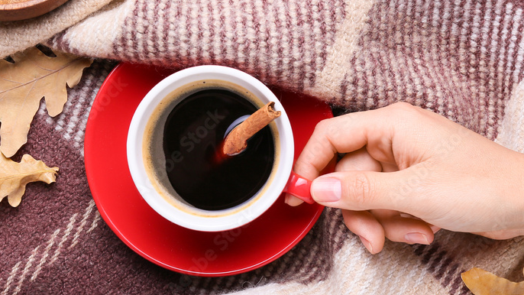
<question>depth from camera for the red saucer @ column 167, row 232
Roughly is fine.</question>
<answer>roughly 47 cm</answer>
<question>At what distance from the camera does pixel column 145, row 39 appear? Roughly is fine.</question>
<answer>roughly 46 cm</answer>
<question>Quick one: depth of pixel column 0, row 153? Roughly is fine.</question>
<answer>roughly 49 cm</answer>
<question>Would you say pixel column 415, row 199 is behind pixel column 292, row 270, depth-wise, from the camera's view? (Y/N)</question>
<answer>N</answer>
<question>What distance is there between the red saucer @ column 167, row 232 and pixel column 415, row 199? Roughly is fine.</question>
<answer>roughly 15 cm</answer>
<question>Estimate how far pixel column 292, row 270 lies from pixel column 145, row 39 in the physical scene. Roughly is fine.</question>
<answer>roughly 17 cm</answer>
